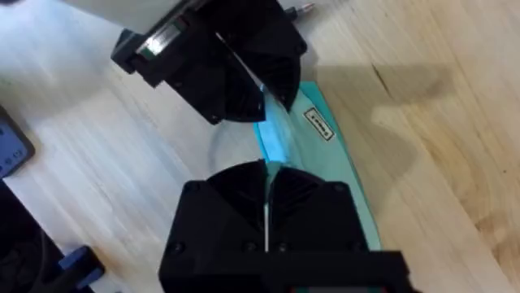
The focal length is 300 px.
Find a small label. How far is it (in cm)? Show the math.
Position in the image: (311, 114)
Edge pixels: (307, 109), (331, 137)
Size in pixels = sqrt((331 - 307)^2 + (137 - 109)^2) = 37 px
Physical size ≈ 3.3 cm
Distance = focal length * physical size / size in pixels = 300 * 3.3 / 37 = 26.8 cm
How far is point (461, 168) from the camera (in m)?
0.301
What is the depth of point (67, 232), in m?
0.386
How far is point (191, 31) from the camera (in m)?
0.157
